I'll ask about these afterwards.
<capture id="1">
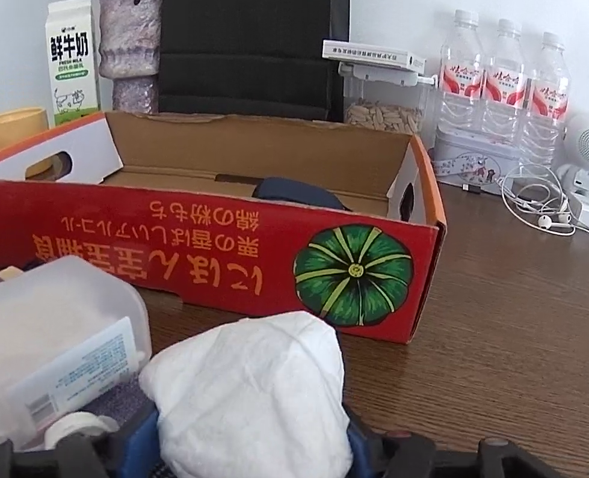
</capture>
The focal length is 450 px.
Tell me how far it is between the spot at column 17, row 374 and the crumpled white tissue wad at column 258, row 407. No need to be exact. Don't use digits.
Three inches
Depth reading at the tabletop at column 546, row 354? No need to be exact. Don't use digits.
Nine inches
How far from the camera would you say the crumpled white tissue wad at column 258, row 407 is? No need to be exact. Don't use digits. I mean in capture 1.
Four inches
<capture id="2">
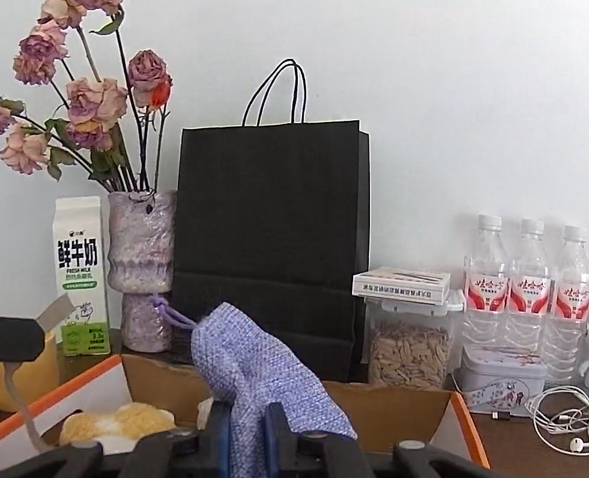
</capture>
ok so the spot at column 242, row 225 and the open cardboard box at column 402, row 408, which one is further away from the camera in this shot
The spot at column 242, row 225
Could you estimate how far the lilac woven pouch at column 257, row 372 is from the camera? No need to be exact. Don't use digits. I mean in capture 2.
Six inches
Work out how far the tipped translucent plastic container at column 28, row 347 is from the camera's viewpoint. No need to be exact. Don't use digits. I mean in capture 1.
Five inches
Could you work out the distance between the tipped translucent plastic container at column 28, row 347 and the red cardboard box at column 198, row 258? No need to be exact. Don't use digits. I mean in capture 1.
Five inches
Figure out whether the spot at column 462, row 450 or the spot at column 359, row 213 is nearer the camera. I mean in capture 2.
The spot at column 462, row 450
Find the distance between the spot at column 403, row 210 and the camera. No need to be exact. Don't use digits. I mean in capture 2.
Twenty-four inches
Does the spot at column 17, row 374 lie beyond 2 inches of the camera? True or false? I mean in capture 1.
True
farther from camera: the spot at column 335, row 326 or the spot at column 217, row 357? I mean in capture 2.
The spot at column 335, row 326
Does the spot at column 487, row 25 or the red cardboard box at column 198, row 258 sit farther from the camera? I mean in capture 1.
The spot at column 487, row 25
